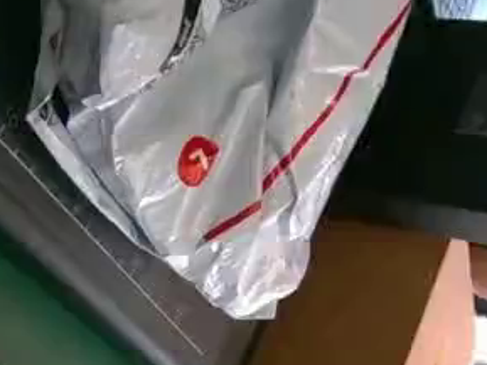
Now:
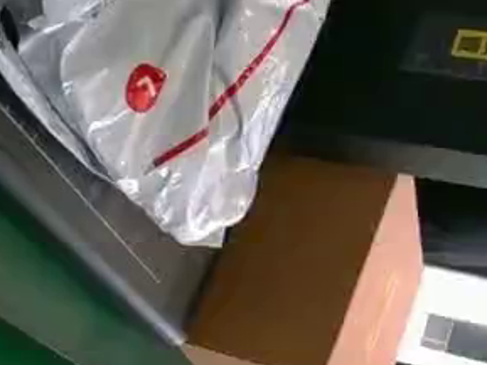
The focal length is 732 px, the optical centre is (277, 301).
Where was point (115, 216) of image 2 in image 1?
[158, 288]
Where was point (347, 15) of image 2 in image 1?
[402, 78]
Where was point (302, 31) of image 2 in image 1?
[359, 98]
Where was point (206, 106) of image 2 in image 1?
[259, 178]
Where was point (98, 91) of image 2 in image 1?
[149, 166]
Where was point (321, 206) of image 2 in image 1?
[373, 270]
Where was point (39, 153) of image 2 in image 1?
[78, 227]
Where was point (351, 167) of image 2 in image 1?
[403, 233]
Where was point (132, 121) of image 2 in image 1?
[183, 196]
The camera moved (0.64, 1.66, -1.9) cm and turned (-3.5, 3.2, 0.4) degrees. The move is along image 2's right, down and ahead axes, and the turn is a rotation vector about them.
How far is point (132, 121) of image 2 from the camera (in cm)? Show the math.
Match in image 1: (183, 196)
Lens distortion: small
Without the rotation = (183, 196) rotated by (3.5, -3.2, -0.4) degrees = (139, 150)
Parallax in y = 150 - 121 = 29 px
Pixels from centre = 150 - 301 = -151 px
Depth = (focal length × move down - pixels from centre × move ahead) / parallax = (732 × 1.66 - (-151) × (-1.9)) / 29 = (1215.12 - 286.9) / 29 = 928.22 / 29 = 32.0 cm
